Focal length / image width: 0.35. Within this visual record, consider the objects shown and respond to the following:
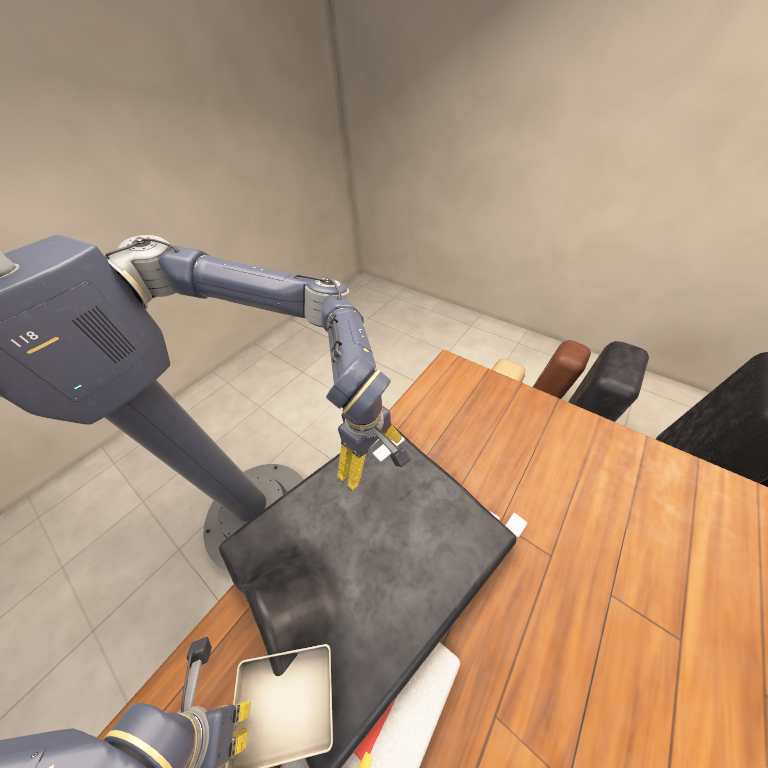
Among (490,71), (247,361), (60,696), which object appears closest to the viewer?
(60,696)

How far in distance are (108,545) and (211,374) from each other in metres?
1.192

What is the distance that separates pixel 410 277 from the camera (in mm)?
2853

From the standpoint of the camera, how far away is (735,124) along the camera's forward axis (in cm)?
126.4

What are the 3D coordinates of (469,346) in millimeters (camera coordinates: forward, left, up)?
(2353, -676, 297)

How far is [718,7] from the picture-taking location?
1129mm

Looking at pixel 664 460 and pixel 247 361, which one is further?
pixel 247 361

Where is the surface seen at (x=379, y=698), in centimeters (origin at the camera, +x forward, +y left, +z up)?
(54.4, 0.8, -57.5)

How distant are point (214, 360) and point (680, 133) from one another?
2984 mm

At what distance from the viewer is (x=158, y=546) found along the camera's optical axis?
1.503 metres

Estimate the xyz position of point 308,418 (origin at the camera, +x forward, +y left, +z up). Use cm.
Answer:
(197.6, 50.1, -22.9)

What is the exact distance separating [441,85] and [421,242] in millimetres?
954

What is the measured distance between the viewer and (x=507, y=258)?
2.189 meters

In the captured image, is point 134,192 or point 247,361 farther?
point 247,361

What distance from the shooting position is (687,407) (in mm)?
1876

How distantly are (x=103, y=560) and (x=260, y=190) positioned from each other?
232.6cm

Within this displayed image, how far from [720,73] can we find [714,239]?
68.0 centimetres

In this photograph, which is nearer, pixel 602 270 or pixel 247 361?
pixel 602 270

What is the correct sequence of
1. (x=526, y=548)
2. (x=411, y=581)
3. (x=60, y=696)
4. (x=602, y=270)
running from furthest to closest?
(x=602, y=270), (x=60, y=696), (x=526, y=548), (x=411, y=581)

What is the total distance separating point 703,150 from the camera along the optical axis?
135.6 centimetres

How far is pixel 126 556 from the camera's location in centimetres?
148.0

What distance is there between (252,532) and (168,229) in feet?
5.979

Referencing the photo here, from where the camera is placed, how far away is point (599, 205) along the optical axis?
1693mm
